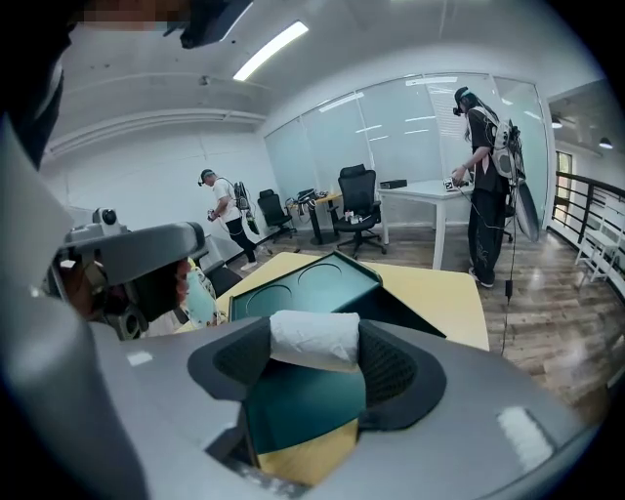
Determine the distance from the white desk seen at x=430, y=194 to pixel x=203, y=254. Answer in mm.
Approximately 1966 mm.
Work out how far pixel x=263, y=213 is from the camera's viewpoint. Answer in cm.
About 320.5 cm from the camera.
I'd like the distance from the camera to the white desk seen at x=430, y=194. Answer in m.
Roughly 0.886 m.
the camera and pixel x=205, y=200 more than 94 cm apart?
yes
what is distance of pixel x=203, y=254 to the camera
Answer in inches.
Estimated at 46.6 in.
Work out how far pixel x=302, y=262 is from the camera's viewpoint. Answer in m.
Looks like 0.475 m.
